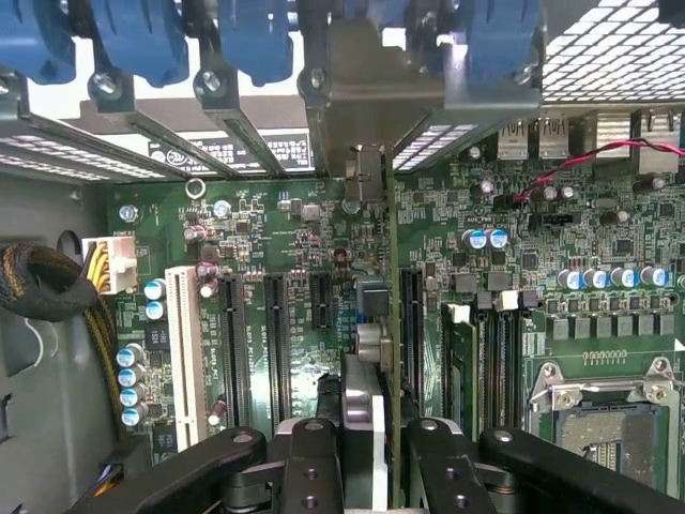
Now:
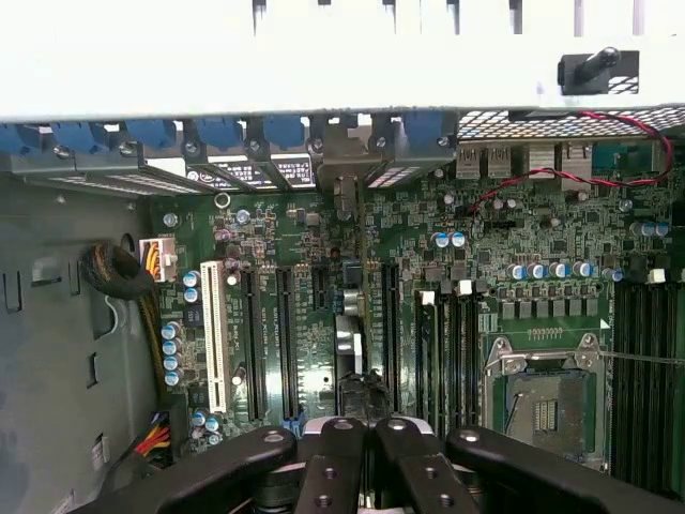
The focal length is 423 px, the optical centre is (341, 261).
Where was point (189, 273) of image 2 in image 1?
[153, 282]
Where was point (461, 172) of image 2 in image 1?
[505, 151]
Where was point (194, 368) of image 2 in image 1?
[160, 403]
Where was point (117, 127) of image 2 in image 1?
out of view
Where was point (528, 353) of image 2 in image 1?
[584, 383]
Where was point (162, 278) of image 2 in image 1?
[112, 290]
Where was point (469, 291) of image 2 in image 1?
[514, 305]
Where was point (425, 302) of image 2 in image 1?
[457, 319]
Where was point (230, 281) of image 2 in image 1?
[204, 292]
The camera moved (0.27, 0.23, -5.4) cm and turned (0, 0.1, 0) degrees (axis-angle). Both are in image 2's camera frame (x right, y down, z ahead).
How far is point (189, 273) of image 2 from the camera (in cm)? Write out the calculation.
Match in image 1: (153, 282)
Lens distortion: small
Without the rotation = (153, 282) rotated by (0, -0.1, 0) degrees = (152, 282)
Disparity in x = 152 - 189 = -37 px
Pixels from centre = 152 - 341 = -189 px
Depth = (focal length × move right - pixels from centre × move ahead) / disparity = (423 × 0.27 - (-189) × (-5.4)) / (-37) = (114.21 - 1020.6) / (-37) = -906.39 / (-37) = 24.5 cm
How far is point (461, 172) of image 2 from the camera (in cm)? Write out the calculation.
Match in image 1: (505, 151)
Lens distortion: small
Without the rotation = (505, 151) rotated by (0, -0.1, 0) degrees = (504, 151)
Disparity in x = 504 - 461 = 43 px
Pixels from centre = 504 - 341 = 163 px
Depth = (focal length × move right - pixels from centre × move ahead) / disparity = (423 × 0.27 - 163 × (-5.4)) / 43 = (114.21 - (-880.2)) / 43 = 994.41 / 43 = 23.1 cm
